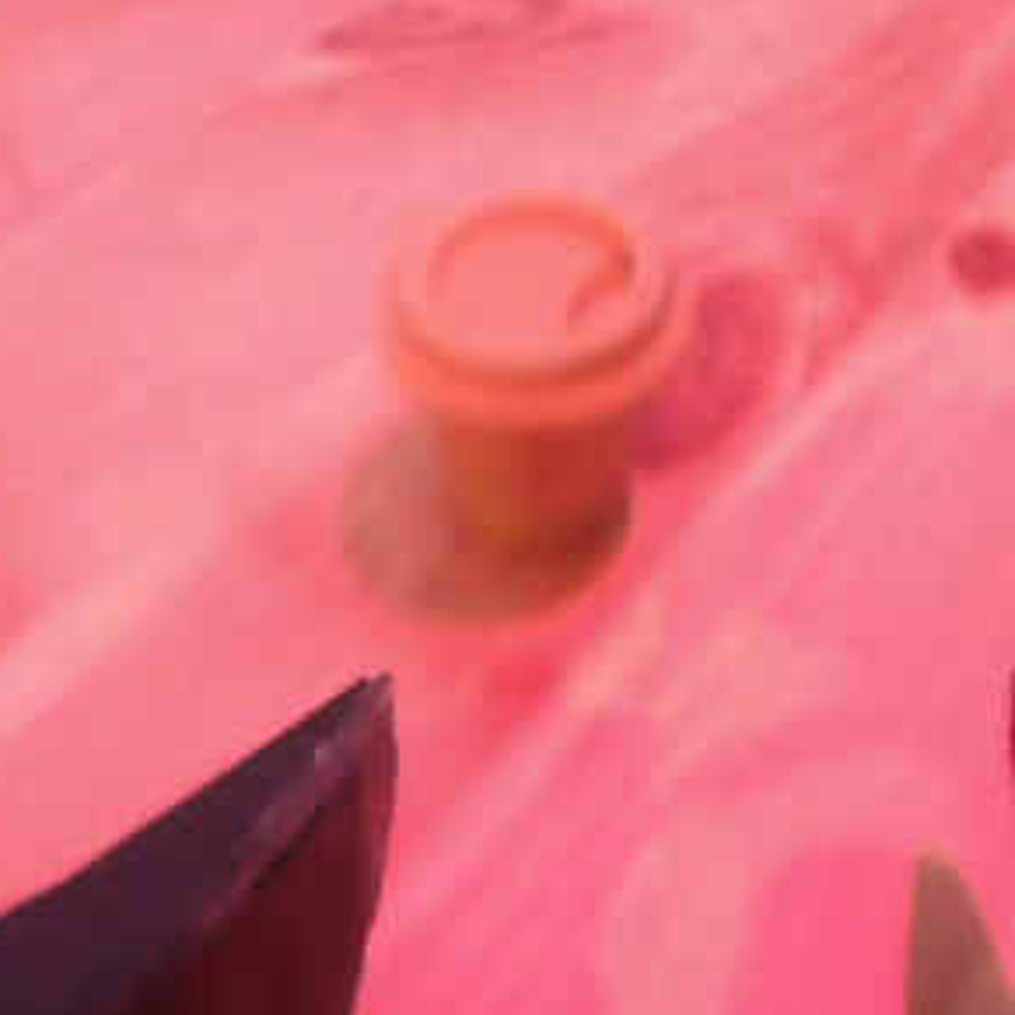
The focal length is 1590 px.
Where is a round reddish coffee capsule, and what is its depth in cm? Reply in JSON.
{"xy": [533, 306], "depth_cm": 14.8}
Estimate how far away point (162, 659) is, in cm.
15.7
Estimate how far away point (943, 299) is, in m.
0.195
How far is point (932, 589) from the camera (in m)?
0.165
